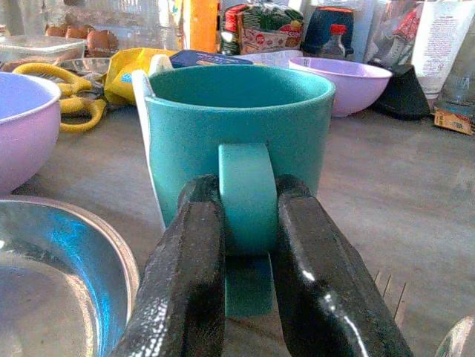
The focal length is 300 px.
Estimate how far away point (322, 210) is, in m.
0.07
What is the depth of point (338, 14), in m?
0.49
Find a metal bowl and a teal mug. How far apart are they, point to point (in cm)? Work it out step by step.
Metal bowl: at (70, 273), depth ≈ 14.1 cm
Teal mug: at (245, 124), depth ≈ 9.1 cm
Difference in the image plane ≈ 10.3 cm
Depth difference = 14.1 - 9.1 = 5.0 cm
Total distance = √(difference in the image plane² + depth difference²) = √(10.3² + 5.0²) = 11.4 cm
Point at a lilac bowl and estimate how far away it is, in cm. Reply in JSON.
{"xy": [30, 113], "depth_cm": 16.4}
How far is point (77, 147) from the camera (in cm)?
26.5
